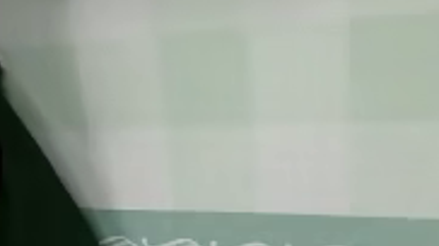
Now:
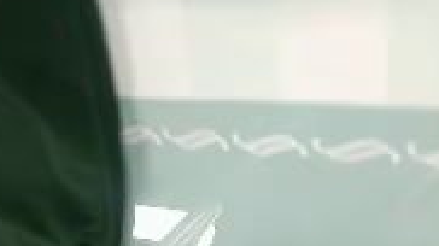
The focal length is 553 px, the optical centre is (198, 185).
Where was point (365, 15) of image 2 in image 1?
[327, 142]
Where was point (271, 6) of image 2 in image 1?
[248, 133]
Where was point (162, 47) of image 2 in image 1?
[146, 165]
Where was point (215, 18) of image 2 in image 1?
[198, 141]
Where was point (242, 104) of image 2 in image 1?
[219, 215]
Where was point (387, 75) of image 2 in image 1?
[346, 190]
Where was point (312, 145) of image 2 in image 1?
out of view
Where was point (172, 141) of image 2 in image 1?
out of view
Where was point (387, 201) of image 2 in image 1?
out of view
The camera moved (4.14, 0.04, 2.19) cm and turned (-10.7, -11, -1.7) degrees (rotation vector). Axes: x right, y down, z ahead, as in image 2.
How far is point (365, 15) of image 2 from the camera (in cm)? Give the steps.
Match in image 1: (327, 142)
Lens distortion: small
Corrected for the turn = (327, 142) rotated by (10.7, 11, 1.7) degrees = (456, 34)
Parallax in x = 456 − 365 = 91 px
Pixels from centre = 456 − 198 = 258 px
Depth = (focal length × move right − pixels from centre × move ahead) / parallax = (553 × 4.14 − 258 × 2.19) / 91 = (2289.42 − 565.02) / 91 = 1724.4 / 91 = 18.9 cm
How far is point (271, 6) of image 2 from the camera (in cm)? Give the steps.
Match in image 1: (248, 133)
Lens distortion: small
Corrected for the turn = (248, 133) rotated by (10.7, 11, 1.7) degrees = (366, 25)
Parallax in x = 366 − 271 = 95 px
Pixels from centre = 366 − 198 = 168 px
Depth = (focal length × move right − pixels from centre × move ahead) / parallax = (553 × 4.14 − 168 × 2.19) / 95 = (2289.42 − 367.92) / 95 = 1921.5 / 95 = 20.2 cm
